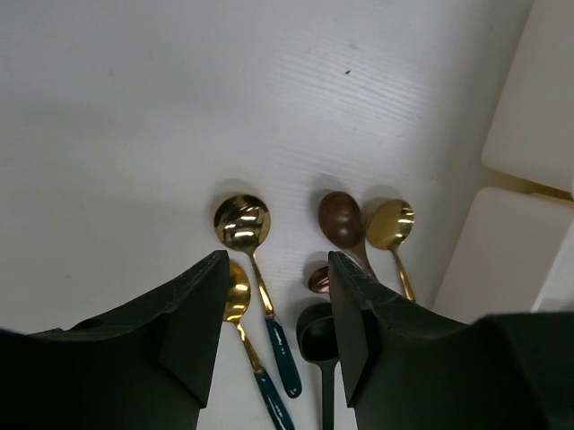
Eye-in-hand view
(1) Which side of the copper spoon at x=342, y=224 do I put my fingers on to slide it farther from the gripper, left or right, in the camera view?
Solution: left
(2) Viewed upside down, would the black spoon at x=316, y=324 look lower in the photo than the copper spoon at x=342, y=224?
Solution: no
